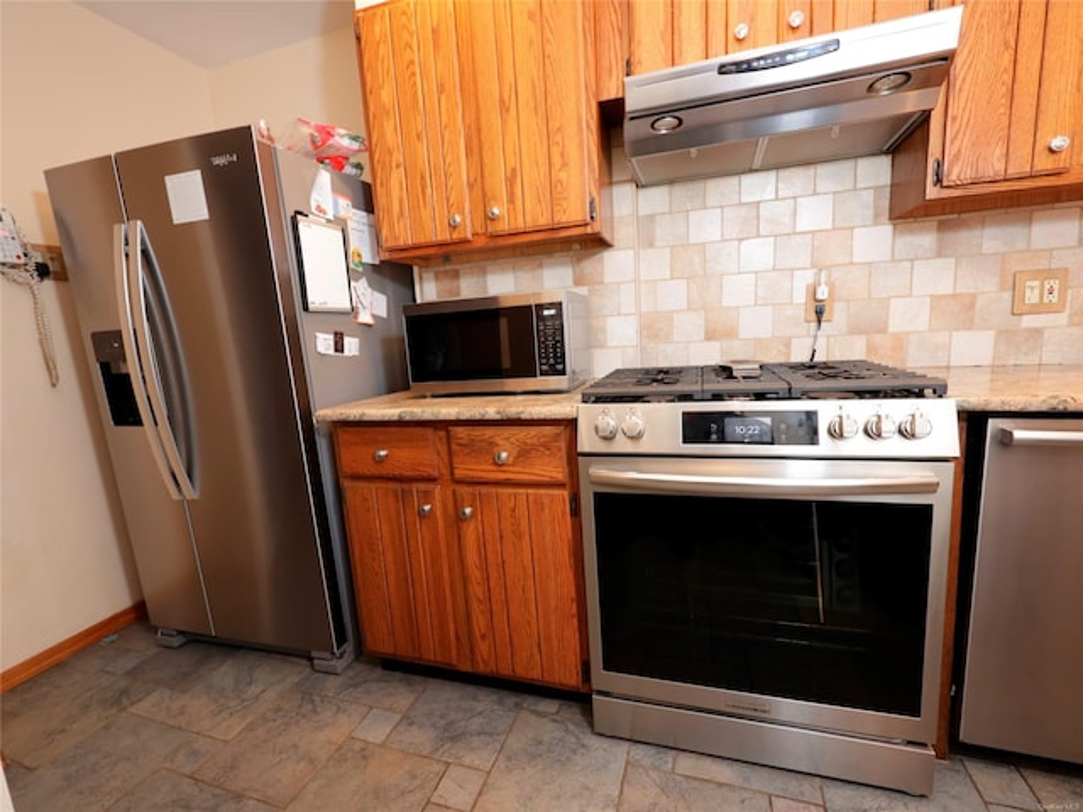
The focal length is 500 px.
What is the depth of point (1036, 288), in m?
1.49
